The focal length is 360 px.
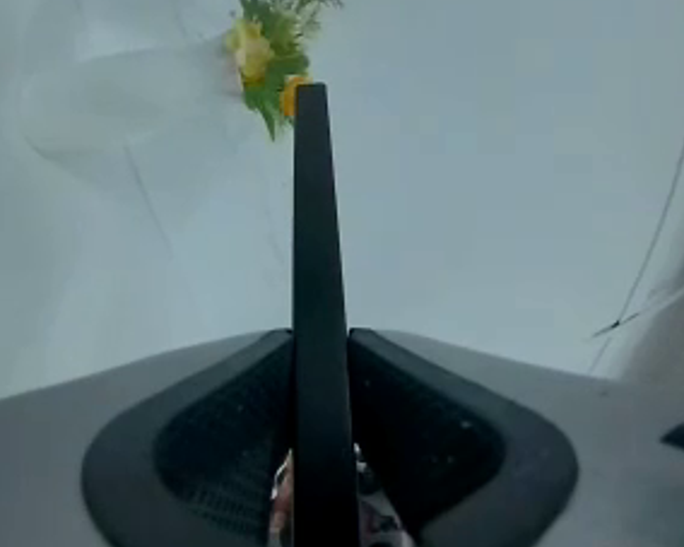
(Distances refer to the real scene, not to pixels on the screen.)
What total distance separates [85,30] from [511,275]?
3.456 feet

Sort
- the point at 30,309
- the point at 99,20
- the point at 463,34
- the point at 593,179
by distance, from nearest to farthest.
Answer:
the point at 30,309 < the point at 99,20 < the point at 463,34 < the point at 593,179

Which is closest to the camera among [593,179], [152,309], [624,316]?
[152,309]

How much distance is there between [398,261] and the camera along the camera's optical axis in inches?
31.73

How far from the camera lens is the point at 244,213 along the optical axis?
650mm

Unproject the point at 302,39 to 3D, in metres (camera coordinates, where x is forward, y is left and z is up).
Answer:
(0.293, 0.037, 0.218)

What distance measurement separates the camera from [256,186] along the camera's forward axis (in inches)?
24.31

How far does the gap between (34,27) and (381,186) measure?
1.961ft

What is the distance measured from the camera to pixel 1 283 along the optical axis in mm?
257

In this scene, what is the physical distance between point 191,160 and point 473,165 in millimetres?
532

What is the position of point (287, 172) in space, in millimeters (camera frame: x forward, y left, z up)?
(609, 94, 172)

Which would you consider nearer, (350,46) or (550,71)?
(350,46)

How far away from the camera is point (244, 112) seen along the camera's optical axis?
52.1 cm

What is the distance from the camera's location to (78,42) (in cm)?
36.1

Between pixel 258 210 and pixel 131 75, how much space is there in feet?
1.255

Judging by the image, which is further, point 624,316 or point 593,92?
point 624,316

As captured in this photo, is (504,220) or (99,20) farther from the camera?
(504,220)

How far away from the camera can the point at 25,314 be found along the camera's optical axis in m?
0.286

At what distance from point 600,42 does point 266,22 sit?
2.298 ft

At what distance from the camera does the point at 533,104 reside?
61.5 centimetres

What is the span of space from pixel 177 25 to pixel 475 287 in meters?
0.872

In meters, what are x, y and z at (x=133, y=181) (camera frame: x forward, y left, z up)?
(0.556, 0.358, 0.139)

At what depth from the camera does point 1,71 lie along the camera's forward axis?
0.776ft
